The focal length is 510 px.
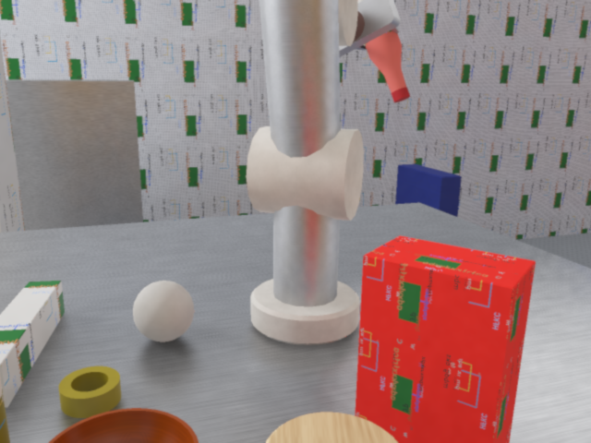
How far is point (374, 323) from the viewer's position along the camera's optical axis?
0.363 meters

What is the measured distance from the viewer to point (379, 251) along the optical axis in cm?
36.5

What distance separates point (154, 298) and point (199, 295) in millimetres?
156

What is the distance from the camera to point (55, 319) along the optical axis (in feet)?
1.924

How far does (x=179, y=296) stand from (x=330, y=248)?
173 millimetres

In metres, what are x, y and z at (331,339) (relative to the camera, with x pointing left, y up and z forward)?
(-0.039, -0.129, 0.564)

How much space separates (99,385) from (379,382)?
0.867ft

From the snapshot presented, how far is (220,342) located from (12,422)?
0.701ft

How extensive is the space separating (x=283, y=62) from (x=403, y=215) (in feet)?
2.315

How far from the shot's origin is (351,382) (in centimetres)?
49.4

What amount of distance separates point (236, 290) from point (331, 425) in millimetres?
436

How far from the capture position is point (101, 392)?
433mm

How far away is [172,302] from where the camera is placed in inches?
21.04

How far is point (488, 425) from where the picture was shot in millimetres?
330

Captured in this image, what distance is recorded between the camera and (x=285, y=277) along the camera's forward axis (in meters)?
0.575

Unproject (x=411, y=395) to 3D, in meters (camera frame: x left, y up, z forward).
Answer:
(-0.080, -0.121, 0.358)

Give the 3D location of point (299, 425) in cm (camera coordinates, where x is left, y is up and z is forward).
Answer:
(-0.2, -11.2, 28.1)

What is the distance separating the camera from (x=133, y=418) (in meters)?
0.384
